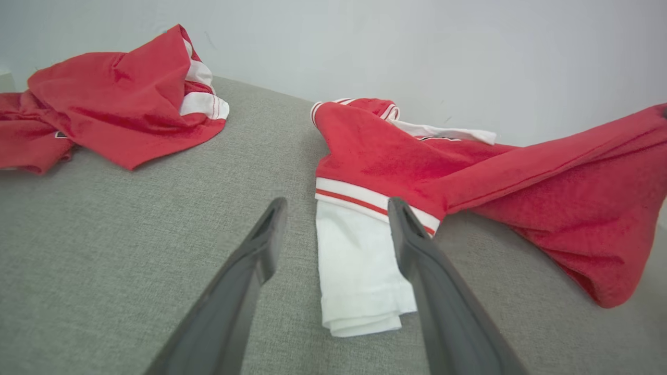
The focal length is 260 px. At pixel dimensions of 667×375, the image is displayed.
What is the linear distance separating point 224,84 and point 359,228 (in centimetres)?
33.2

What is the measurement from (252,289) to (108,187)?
182 mm

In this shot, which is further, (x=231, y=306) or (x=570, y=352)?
(x=570, y=352)

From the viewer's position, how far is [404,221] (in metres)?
0.088

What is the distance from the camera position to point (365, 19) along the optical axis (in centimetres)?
49.6

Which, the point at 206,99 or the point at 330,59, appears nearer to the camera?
the point at 206,99

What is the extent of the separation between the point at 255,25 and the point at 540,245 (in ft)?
1.921

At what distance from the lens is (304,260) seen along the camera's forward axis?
0.579 ft

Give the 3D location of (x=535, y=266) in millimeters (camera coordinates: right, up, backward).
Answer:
(186, -81, -225)

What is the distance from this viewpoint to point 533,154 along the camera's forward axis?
7.32 inches

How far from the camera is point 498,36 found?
1.626 ft

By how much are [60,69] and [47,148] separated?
0.445 ft

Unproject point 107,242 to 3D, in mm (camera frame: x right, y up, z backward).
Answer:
(-142, -41, -156)

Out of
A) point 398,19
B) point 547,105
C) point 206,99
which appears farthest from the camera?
point 547,105

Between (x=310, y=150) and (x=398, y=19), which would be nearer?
(x=310, y=150)

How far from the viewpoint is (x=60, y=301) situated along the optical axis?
13.0cm

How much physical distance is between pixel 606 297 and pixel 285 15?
0.613 m

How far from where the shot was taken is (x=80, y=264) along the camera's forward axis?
0.473 feet

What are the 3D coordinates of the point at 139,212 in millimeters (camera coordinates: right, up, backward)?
(-134, -24, -175)

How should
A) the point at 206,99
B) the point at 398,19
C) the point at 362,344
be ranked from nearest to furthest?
the point at 362,344 < the point at 206,99 < the point at 398,19

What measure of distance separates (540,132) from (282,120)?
2.058 feet

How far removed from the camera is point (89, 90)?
249 millimetres

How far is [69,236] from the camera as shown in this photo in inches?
6.05
